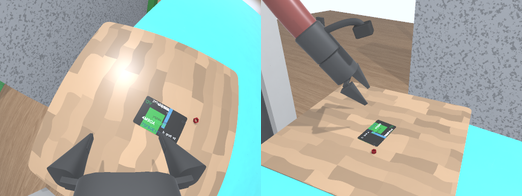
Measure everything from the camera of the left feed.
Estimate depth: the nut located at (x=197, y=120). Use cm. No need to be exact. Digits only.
21
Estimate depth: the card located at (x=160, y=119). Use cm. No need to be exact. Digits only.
21
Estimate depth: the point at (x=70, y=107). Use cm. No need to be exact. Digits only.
21
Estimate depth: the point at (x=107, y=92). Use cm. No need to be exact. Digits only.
22
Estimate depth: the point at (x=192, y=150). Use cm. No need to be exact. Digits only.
19
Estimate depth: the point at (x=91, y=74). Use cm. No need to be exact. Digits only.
23
